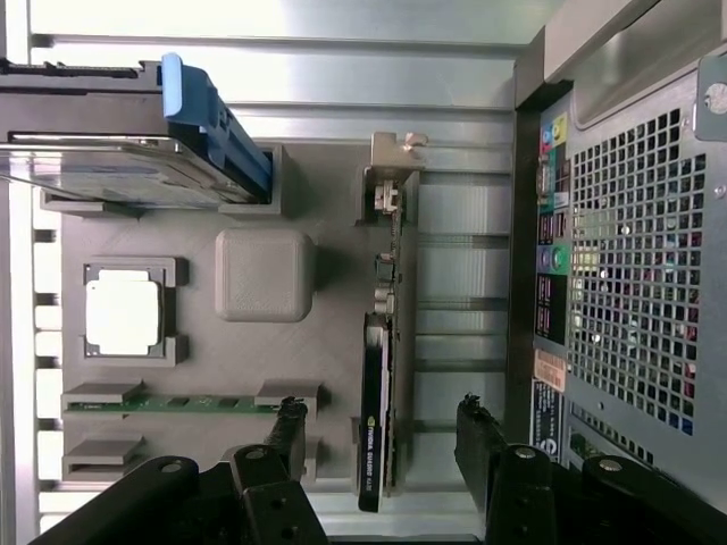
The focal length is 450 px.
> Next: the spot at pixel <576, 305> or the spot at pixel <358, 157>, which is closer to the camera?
spot at pixel <576, 305>
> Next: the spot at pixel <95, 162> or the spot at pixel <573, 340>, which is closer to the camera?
spot at pixel <95, 162>
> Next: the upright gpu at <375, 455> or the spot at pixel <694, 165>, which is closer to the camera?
spot at pixel <694, 165>
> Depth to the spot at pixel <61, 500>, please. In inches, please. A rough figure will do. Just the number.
11
